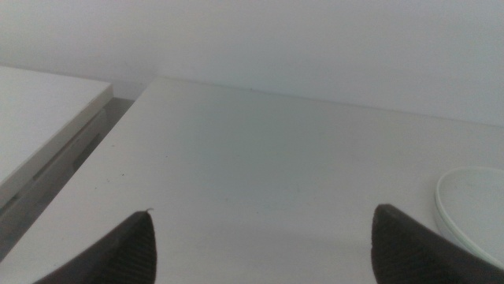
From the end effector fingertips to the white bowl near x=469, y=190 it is 41.2 cm.
